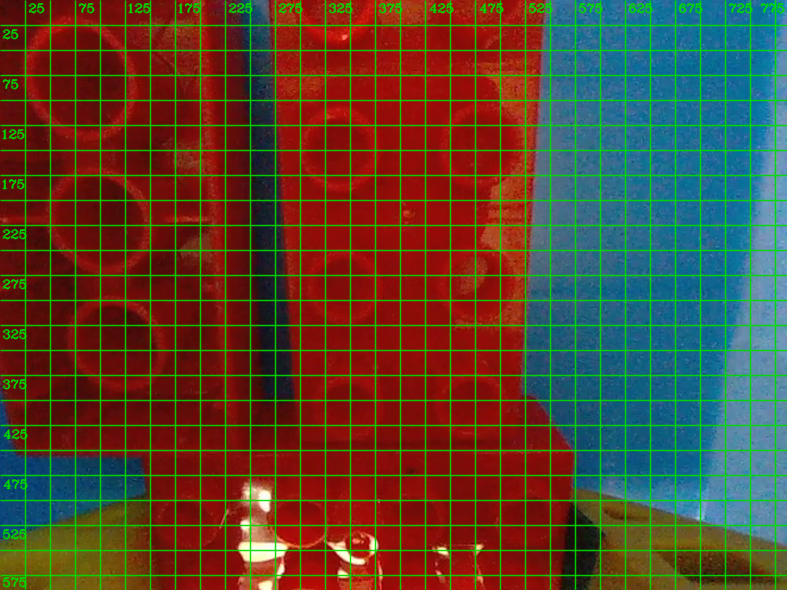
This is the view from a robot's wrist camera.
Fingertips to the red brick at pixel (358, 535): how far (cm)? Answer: That's about 1.3 centimetres.
